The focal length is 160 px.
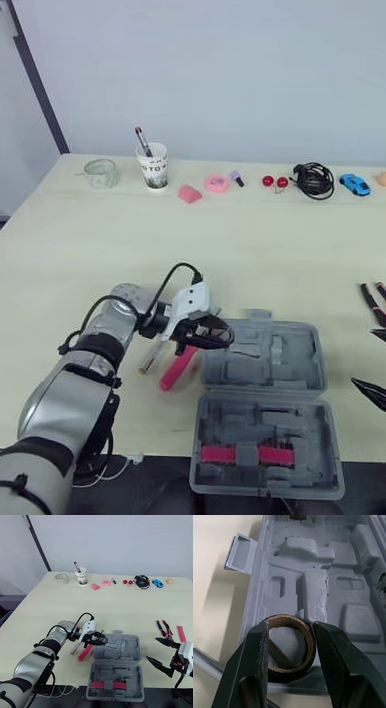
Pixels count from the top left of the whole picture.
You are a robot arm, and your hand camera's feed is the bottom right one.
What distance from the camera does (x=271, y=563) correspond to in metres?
0.13

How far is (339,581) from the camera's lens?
137mm

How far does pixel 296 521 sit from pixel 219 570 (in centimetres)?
10.8

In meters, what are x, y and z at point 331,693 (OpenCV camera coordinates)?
(0.019, 0.037, 0.073)

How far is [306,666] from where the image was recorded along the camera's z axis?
9.0cm

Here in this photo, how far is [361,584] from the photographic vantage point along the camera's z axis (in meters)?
0.14

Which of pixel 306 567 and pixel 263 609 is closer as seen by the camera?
pixel 263 609

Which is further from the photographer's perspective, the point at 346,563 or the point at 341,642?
the point at 346,563

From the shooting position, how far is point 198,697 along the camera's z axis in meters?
0.09

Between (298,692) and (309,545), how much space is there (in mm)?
125

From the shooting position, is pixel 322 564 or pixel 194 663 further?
pixel 322 564

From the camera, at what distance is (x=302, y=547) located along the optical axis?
0.15 m

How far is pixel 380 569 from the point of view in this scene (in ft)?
0.48

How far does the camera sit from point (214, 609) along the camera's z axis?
0.12m

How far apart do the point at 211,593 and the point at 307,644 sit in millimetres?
84

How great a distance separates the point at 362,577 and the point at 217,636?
0.423 feet

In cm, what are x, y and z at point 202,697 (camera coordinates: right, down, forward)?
(-4.9, 4.9, 8.6)

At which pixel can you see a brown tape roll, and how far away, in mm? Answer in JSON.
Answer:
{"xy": [286, 649], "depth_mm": 98}
